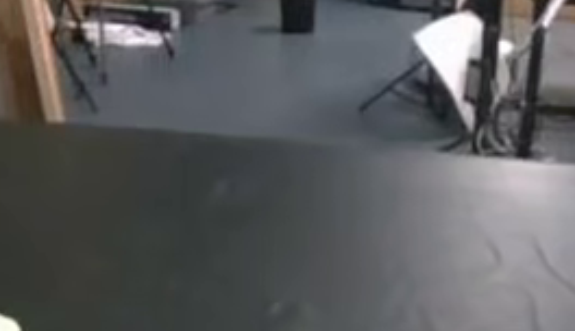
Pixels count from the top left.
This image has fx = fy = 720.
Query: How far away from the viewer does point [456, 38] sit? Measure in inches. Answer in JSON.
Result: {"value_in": 129.4}
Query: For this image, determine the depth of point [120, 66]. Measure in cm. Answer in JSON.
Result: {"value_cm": 419.5}
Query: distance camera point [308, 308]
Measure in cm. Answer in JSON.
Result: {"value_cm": 37.4}
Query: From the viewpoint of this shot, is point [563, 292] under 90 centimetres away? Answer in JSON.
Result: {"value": true}
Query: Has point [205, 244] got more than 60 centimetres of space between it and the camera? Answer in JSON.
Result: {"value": false}
